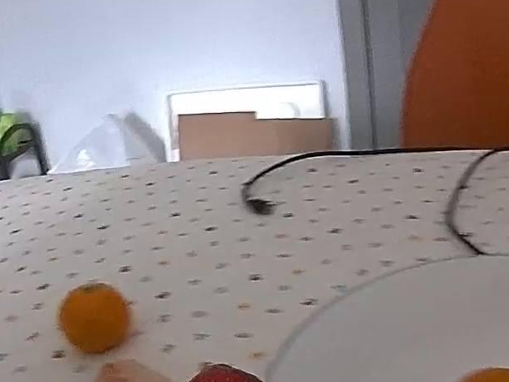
- Can you tell me whether the orange at 93,313 or the white plate is closer to the camera?
- The white plate
- Width of the orange at 93,313 please.
- 3.8 centimetres
